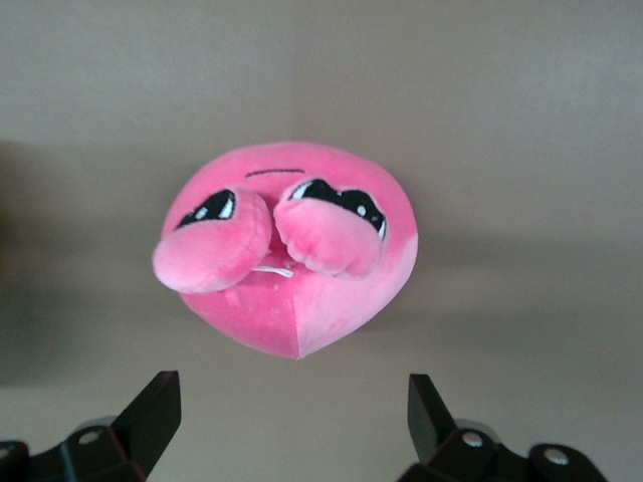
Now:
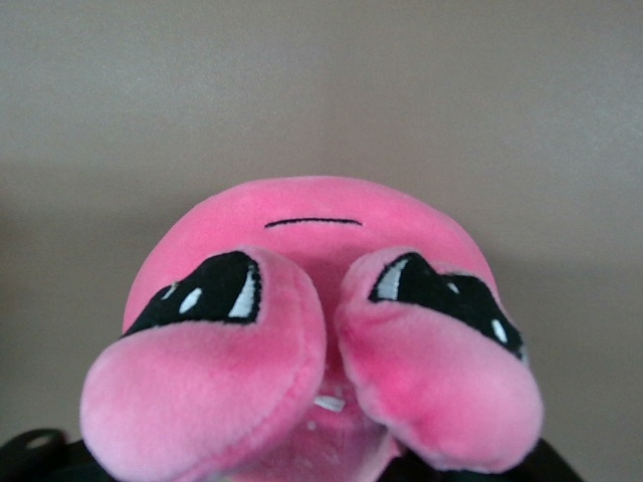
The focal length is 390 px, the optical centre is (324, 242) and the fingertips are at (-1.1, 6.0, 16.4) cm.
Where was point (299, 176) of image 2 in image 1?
[269, 143]
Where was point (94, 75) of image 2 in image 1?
[121, 75]
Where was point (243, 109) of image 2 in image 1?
[232, 94]
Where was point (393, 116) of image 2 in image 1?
[342, 92]
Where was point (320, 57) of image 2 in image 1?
[286, 51]
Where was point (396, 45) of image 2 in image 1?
[341, 38]
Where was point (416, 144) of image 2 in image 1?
[360, 112]
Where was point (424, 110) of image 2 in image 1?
[365, 86]
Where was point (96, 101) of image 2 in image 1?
[124, 95]
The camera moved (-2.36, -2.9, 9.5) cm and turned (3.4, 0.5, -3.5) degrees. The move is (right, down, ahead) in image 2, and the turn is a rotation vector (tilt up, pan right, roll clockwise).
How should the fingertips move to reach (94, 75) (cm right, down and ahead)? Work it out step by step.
Same point in image 1: (121, 75)
Lens distortion: small
Corrected for the turn = (121, 75) rotated by (-3.4, -0.5, 3.5) degrees = (131, 89)
Parallax in x = 131 − 94 = 37 px
Pixels from centre = 131 − 324 = -193 px
Depth = (focal length × move right − pixels from centre × move ahead) / parallax = (390 × (-2.36) − (-193) × 9.5) / 37 = (-920.4 − (-1833.5)) / 37 = 913.1 / 37 = 24.7 cm
Right of the camera ≈ -14.7 cm
Down from the camera ≈ -10.7 cm
From the fingertips = (right, down, depth) − fingertips = (-14.7, -10.7, 24.7) − (-1.1, 6.0, 16.4) = (-13.6, -16.7, 8.3) cm
Would closing now pinch that exact spot? no
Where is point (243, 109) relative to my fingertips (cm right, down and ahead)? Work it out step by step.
Same point in image 1: (232, 94)
Lens distortion: small
Corrected for the turn = (232, 94) rotated by (-3.4, -0.5, 3.5) degrees = (239, 114)
Parallax in y = 114 − 109 = 5 px, too small to triangulate
Estimated depth ≈ 24.6 cm
Right of the camera = (x − centre x) × depth / focal length = (243 − 324) × 24.6 / 390 = -5.1 cm
Down from the camera = (y − centre y) × depth / focal length = (109 − 242) × 24.6 / 390 = -8.4 cm
From the fingertips = (right, down, depth) − fingertips = (-5.1, -8.4, 24.6) − (-1.1, 6.0, 16.4) = (-4.0, -14.4, 8.2) cm
Would closing now pinch that exact spot? no
